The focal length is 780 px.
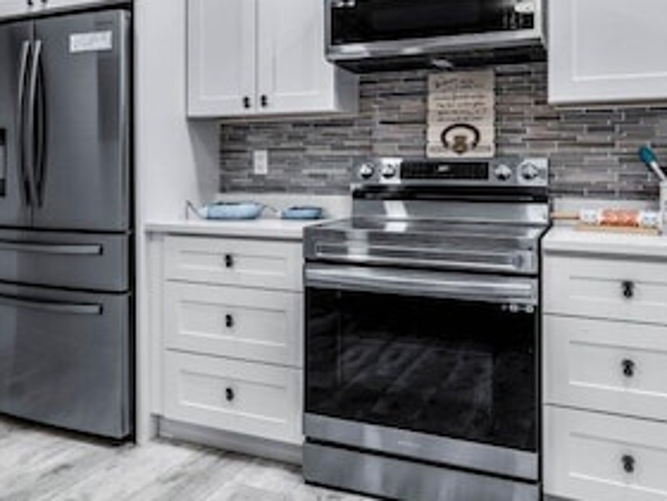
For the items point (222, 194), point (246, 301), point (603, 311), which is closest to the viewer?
point (603, 311)

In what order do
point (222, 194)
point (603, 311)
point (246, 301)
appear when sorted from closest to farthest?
point (603, 311), point (246, 301), point (222, 194)

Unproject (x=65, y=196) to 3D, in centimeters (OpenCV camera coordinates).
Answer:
(-107, -21, 299)

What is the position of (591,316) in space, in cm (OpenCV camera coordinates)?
(74, 18, 247)

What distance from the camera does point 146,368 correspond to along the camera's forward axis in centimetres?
306

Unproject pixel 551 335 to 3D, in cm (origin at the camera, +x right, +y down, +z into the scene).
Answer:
(63, 24, 252)

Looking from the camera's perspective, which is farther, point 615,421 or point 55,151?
point 55,151

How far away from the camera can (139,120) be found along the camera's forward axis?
292 centimetres

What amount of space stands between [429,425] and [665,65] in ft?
4.45

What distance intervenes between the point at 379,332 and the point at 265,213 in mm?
966

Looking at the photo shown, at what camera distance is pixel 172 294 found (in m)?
3.01

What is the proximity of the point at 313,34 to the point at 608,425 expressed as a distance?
65.9 inches

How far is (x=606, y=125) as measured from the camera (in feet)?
9.71

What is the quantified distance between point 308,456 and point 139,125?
1.35 m

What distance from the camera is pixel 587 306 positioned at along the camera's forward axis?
2.48 m

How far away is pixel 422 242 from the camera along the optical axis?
2.56m

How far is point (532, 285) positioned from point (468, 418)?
461mm

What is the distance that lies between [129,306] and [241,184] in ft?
2.69

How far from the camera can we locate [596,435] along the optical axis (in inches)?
98.7

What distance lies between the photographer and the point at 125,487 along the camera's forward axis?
2.67 meters

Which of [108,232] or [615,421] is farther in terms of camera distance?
[108,232]

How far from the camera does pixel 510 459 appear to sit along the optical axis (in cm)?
253

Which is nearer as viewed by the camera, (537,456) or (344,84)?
(537,456)
